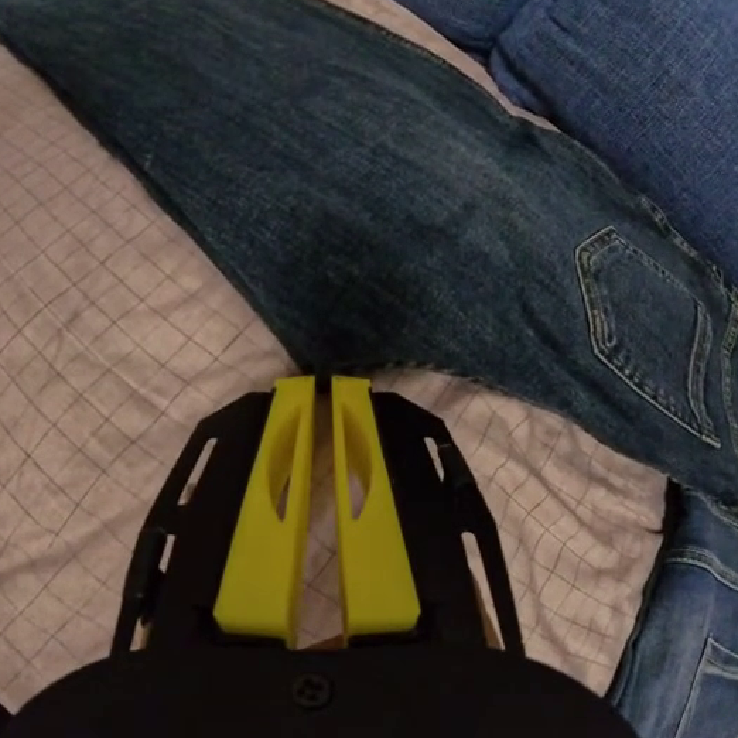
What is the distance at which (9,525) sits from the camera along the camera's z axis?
0.542 feet

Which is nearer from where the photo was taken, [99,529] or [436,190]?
[99,529]

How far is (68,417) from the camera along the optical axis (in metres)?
0.204

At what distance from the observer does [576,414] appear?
13.19 inches

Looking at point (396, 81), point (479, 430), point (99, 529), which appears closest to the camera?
point (99, 529)

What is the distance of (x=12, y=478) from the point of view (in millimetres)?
176

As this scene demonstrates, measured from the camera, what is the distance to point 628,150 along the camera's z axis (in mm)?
474

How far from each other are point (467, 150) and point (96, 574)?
19.89 inches

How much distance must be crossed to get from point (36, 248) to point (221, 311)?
0.529 ft

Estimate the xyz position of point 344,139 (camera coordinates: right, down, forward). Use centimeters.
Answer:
(-2.1, -21.9, 34.5)

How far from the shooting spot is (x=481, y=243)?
1.160 feet

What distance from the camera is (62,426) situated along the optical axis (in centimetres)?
20.1

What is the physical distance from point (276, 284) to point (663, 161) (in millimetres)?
584

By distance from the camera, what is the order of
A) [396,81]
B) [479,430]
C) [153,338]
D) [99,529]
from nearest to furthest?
[99,529]
[153,338]
[479,430]
[396,81]

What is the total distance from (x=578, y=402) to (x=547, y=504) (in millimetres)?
97

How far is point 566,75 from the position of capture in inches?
18.28

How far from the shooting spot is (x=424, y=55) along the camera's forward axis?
477mm

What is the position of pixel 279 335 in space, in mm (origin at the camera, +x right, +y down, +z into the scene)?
(-64, -24, 280)

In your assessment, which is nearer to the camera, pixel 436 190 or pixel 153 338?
pixel 153 338

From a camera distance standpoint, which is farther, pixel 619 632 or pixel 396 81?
pixel 396 81

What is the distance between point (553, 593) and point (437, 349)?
228 millimetres

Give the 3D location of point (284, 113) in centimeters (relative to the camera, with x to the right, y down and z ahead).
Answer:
(-7.8, -24.7, 33.6)

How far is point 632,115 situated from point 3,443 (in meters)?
0.778
